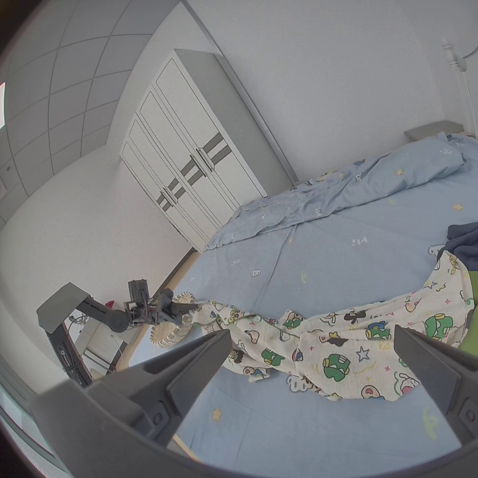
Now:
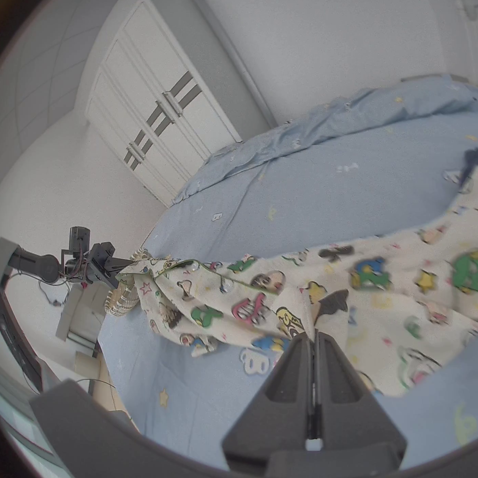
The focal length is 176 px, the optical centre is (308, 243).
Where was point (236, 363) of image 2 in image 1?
[284, 385]
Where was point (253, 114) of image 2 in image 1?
[276, 170]
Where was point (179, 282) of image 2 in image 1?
[247, 331]
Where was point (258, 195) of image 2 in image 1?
[290, 259]
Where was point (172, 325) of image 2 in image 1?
[237, 361]
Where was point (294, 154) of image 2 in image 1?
[317, 222]
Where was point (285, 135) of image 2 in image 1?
[308, 203]
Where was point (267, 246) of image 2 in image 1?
[302, 304]
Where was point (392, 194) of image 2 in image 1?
[390, 267]
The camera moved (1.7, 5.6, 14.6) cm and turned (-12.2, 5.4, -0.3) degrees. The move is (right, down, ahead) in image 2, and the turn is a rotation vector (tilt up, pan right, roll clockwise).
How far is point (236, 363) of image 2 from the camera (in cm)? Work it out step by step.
Match in image 1: (284, 385)
Lens distortion: too large to triangulate
Depth ≈ 20.0 cm
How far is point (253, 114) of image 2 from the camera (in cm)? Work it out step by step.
Match in image 1: (276, 170)
Lens distortion: too large to triangulate
Depth ≈ 125.1 cm
